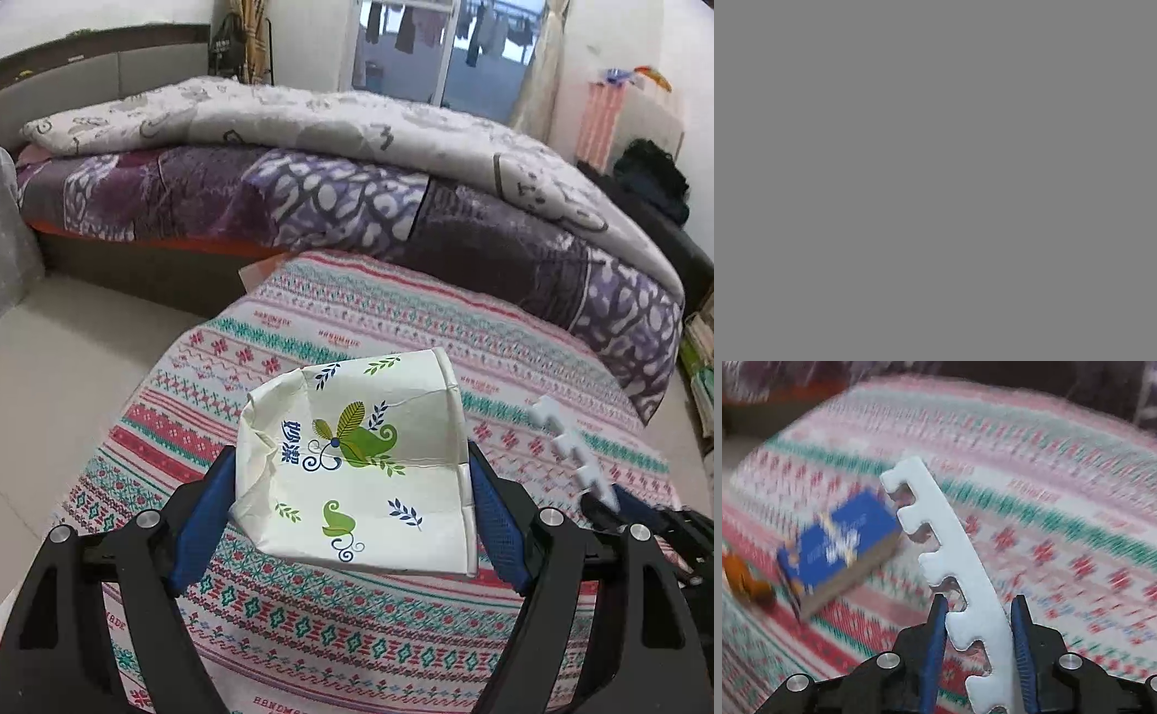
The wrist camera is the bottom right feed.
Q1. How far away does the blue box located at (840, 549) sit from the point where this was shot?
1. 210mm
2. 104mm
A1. 1

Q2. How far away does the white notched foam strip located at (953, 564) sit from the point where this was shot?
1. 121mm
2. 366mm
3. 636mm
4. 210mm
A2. 1

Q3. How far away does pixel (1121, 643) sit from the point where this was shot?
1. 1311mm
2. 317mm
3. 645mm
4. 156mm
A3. 4

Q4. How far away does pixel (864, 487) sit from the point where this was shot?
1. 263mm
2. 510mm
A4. 1

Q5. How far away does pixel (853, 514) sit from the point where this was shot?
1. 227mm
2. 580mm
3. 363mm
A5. 1

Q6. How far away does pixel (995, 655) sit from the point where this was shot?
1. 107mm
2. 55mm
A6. 1

